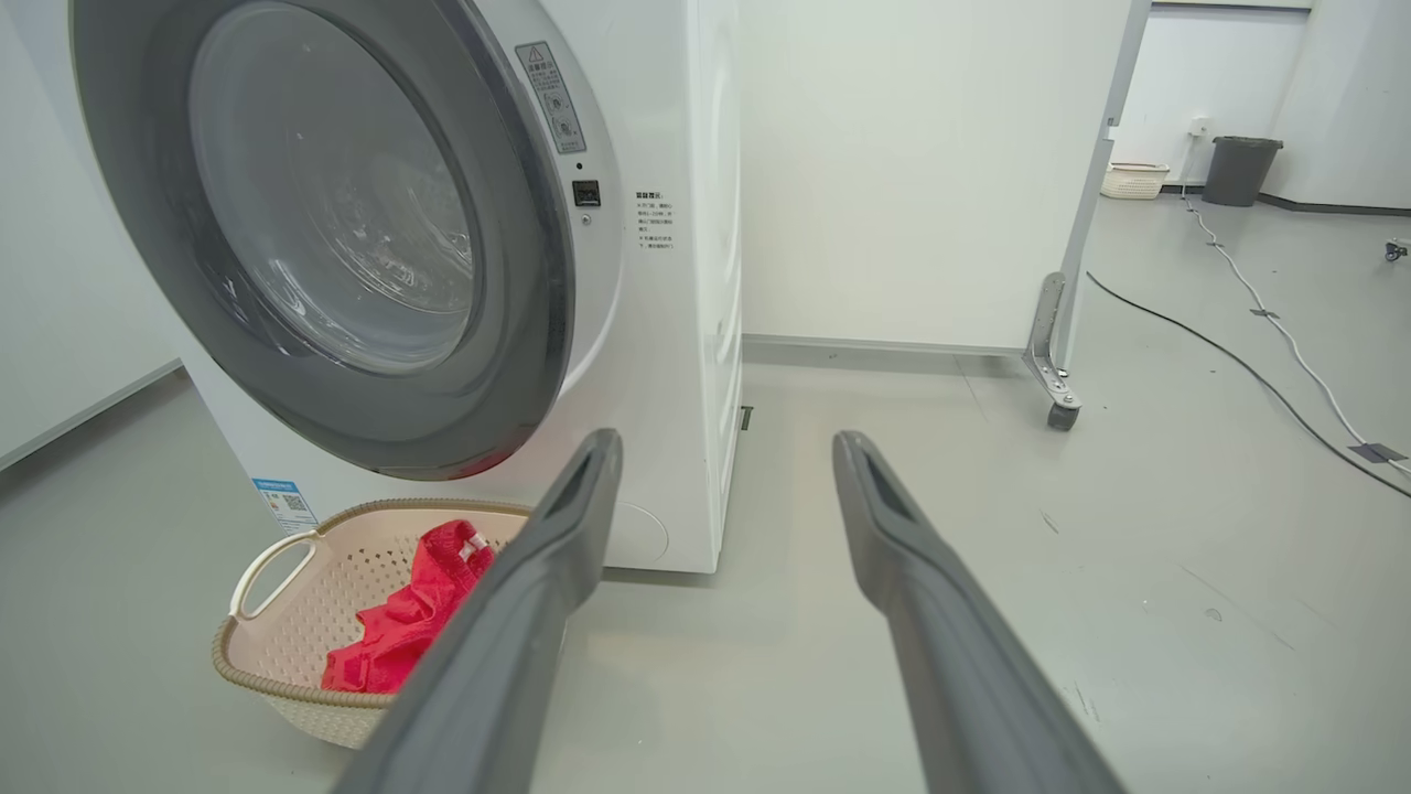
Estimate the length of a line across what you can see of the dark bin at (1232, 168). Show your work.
Physical size ≈ 24.3 cm
Endpoints: (1212, 164), (1266, 176)
Apparent size = √((1266 − 1212)² + (176 − 164)²) = 55 px
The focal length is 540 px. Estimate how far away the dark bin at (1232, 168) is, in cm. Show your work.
Distance from the camera = focal length × physical size / apparent size = 540 × 24.3 / 55 = 238.6 cm
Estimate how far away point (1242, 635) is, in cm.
55.6
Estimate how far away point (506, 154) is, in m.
0.317
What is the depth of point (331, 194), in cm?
48.5
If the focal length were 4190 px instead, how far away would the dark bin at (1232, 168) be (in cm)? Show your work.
Distance from the camera = focal length × physical size / apparent size = 4190 × 24.3 / 55 = 1851.2 cm
